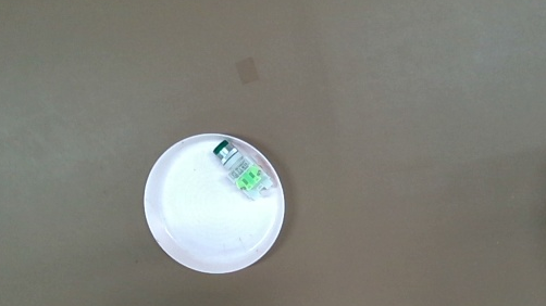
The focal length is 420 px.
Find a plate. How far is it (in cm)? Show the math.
Location: (202, 228)
Edge pixels: (163, 153), (264, 253)
Size in the image = sqrt((264 - 163)^2 + (253 - 153)^2) = 142 px
True size ≈ 18.6 cm
Distance = focal length * true size / size in the image = 420 * 18.6 / 142 = 55.0 cm
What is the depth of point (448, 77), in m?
0.53
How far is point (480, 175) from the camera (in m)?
0.54
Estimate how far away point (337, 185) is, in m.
0.55
